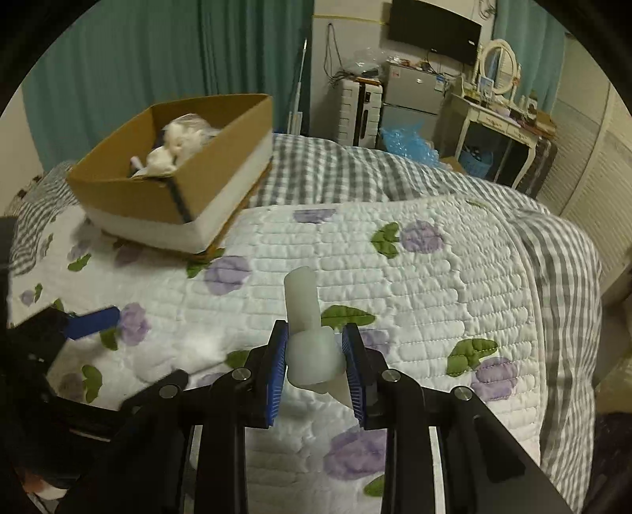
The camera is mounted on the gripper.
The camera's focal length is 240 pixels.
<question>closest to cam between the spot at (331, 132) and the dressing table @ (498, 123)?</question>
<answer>the dressing table @ (498, 123)</answer>
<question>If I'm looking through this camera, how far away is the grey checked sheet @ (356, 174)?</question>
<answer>30.6 cm</answer>
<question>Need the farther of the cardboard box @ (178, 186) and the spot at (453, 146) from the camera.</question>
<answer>the spot at (453, 146)</answer>
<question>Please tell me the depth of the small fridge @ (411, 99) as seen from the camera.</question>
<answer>120.7 cm</answer>
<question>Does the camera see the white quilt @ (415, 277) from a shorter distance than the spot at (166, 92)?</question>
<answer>yes</answer>
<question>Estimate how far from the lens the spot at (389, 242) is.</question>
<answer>22.4 cm</answer>
